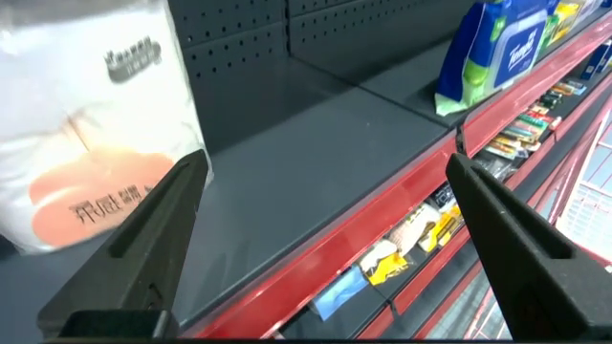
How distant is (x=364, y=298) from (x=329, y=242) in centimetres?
44.0

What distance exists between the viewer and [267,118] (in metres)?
0.380

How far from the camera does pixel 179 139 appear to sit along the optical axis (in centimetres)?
24.7

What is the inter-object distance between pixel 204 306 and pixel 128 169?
0.384 feet

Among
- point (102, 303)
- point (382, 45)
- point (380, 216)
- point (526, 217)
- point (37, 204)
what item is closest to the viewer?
point (102, 303)

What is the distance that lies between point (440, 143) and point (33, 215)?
36.2 cm

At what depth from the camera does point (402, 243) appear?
0.681m

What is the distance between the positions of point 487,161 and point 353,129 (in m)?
0.644

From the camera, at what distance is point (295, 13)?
497mm

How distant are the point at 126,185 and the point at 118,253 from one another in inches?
7.43

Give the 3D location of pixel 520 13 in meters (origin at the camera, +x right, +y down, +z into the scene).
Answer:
(0.227, -0.170, 0.320)

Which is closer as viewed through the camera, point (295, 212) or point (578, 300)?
point (578, 300)

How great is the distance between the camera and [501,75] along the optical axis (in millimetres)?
352

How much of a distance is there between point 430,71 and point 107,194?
432 mm

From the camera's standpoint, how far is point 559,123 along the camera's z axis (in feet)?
3.315

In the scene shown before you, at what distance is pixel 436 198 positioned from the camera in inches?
27.71

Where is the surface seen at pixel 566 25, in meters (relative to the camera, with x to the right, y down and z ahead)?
(0.441, -0.254, 0.514)

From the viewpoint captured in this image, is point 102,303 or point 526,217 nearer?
point 102,303

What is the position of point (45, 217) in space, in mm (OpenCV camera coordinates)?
(-187, 29, 225)

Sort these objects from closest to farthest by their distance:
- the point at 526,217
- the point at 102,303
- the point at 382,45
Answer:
the point at 102,303 < the point at 526,217 < the point at 382,45

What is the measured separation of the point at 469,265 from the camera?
1.081 metres

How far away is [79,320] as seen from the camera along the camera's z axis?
6.0cm

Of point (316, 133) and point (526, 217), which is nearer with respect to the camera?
point (526, 217)
